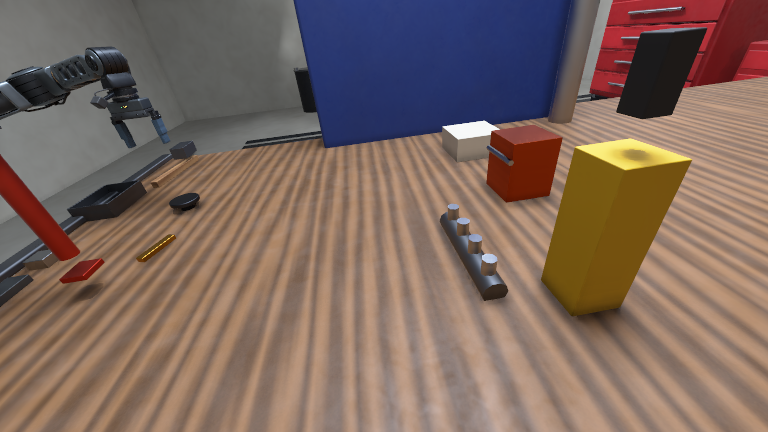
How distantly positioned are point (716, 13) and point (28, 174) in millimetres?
7861

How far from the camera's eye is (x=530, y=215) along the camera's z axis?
29.91 inches

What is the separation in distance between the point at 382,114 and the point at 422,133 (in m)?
0.218

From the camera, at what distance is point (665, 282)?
21.16 inches

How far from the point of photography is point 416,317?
0.526 metres

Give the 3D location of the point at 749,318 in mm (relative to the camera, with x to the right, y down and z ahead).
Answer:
(579, 162, 463)

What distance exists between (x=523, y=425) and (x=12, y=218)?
5199 mm

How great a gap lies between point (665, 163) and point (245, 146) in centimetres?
498.1

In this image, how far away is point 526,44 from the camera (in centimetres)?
127.9

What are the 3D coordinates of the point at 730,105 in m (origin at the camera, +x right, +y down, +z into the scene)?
(1.596, -0.509, 1.345)

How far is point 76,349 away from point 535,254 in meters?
0.916

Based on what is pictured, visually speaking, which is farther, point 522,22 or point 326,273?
point 522,22

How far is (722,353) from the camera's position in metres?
0.422

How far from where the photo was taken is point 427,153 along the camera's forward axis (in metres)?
1.206

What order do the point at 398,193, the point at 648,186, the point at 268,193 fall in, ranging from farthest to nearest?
the point at 268,193
the point at 398,193
the point at 648,186

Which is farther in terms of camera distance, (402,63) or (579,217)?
(402,63)

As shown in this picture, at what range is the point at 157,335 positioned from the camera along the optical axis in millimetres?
548

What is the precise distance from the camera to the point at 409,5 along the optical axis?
1.146 meters

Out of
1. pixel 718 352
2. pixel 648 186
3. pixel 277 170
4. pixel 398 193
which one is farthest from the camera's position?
pixel 277 170

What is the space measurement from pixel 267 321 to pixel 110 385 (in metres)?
0.248

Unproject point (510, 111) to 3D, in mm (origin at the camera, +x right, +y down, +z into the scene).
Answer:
(617, -510, 1425)

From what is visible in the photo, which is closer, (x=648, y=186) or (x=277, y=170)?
(x=648, y=186)

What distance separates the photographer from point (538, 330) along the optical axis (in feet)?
1.577
